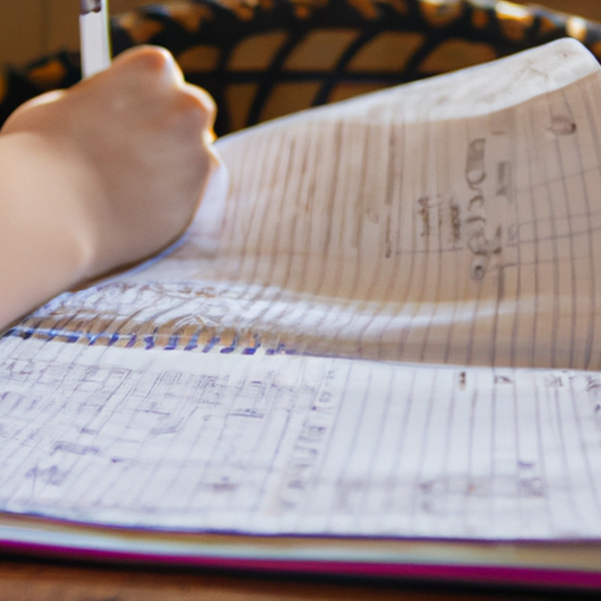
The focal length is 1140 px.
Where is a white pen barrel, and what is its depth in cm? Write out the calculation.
Location: (94, 43)
Opposite edges: (94, 73), (95, 13)
Apparent size = √((95 − 94)² + (73 − 13)²) = 60 px
Physical size ≈ 2.4 cm
Depth = focal length × physical size / apparent size = 1140 × 2.4 / 60 = 45.6 cm
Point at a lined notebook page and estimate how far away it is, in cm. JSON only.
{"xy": [405, 233], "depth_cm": 39.6}
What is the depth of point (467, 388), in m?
0.322
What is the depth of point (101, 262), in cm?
40.2
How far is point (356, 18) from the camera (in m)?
0.581
